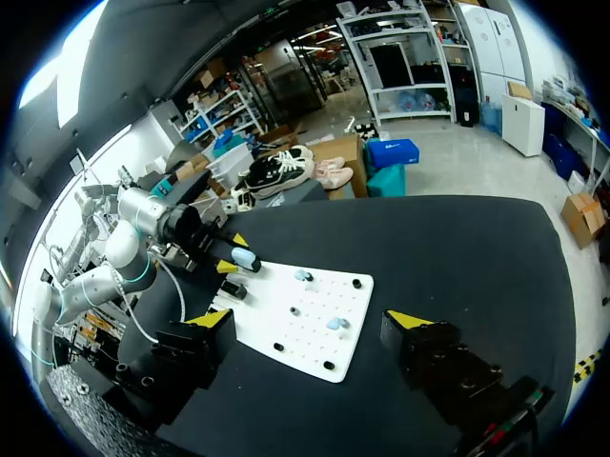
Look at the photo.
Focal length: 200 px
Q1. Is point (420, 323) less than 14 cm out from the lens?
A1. yes

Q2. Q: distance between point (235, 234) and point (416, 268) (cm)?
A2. It's about 33.6 cm.

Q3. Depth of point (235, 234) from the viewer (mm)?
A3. I'd say 392 mm.

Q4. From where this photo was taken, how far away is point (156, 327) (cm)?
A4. 40.5 cm.

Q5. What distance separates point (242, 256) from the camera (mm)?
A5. The camera is 348 mm from point (242, 256).

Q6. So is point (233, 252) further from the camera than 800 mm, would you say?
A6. no

